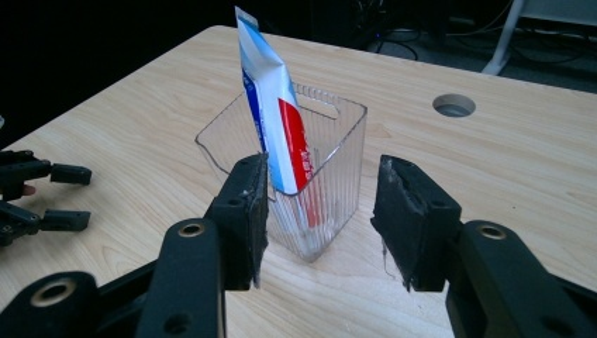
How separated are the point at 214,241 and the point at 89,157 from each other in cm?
45.4

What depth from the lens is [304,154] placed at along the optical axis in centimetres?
24.5

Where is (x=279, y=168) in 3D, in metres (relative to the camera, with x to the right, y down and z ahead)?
(-0.014, 0.000, 0.240)

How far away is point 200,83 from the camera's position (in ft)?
1.694

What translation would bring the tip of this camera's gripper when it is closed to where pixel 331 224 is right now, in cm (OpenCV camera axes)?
(1.9, 4.0, 14.6)

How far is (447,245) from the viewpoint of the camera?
7.4 centimetres

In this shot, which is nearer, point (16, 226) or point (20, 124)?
point (16, 226)

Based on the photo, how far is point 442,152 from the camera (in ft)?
1.094

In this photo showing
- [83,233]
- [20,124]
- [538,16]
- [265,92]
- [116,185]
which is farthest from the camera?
[538,16]

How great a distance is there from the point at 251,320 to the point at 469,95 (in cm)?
36.9

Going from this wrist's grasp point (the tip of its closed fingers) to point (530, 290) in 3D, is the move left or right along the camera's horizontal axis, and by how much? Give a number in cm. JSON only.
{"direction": "right", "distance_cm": 3.1}

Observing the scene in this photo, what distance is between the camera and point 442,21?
1547 mm

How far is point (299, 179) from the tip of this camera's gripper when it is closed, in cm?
13.1

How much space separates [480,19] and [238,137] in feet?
6.423

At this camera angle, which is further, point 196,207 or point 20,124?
point 20,124

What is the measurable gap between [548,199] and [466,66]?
148.5 cm

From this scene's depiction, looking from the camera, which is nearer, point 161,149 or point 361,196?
point 361,196

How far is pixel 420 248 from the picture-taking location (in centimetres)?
7.6

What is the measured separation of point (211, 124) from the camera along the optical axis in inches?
9.85

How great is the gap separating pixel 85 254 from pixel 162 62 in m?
0.409

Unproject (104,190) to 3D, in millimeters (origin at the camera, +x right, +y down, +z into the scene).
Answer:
(-237, 27, 374)

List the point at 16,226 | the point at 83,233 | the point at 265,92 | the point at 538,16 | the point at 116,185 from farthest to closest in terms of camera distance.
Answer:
the point at 538,16
the point at 116,185
the point at 83,233
the point at 16,226
the point at 265,92

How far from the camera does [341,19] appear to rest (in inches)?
61.78

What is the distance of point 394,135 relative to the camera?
1.189 ft

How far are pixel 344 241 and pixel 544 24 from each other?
2.002 metres

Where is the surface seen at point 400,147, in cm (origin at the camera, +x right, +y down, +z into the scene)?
(11.7, -2.5, 35.0)

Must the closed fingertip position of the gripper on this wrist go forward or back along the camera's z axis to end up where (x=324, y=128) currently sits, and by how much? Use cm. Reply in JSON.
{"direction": "forward", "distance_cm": 15.5}
